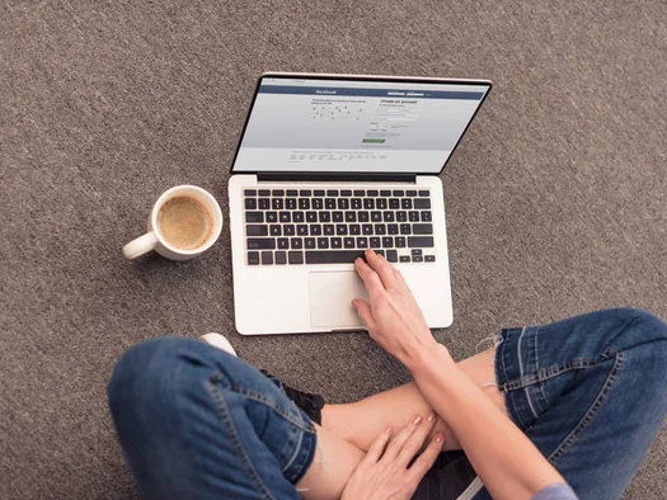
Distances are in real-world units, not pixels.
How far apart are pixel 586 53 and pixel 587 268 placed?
36 centimetres

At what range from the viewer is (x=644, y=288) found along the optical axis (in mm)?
1242

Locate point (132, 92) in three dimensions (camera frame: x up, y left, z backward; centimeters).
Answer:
(23, 29, -111)

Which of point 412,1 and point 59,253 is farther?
point 412,1

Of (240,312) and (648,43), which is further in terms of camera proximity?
(648,43)

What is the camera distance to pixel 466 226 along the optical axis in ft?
3.92

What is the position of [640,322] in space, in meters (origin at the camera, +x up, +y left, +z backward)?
(-0.09, -0.39, -0.99)

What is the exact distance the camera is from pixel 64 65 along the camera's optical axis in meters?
1.09

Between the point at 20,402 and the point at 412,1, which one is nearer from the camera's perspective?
the point at 20,402

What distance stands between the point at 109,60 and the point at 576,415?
796 mm

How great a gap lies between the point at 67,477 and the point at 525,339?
2.06ft

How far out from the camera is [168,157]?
1.11 meters

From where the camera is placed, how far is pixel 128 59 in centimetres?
112

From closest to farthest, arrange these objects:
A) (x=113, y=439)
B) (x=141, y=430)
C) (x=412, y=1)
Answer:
(x=141, y=430)
(x=113, y=439)
(x=412, y=1)

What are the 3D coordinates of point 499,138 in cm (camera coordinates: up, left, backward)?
(18, -27, -124)

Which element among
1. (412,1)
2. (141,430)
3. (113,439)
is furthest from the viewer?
(412,1)

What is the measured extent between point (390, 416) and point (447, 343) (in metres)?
0.16

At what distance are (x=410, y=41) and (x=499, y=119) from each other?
19 cm

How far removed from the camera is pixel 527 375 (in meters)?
1.01

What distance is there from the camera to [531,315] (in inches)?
47.1

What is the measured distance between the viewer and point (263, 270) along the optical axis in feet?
3.47

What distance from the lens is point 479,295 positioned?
1.18 metres

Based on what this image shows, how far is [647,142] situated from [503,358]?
501 mm
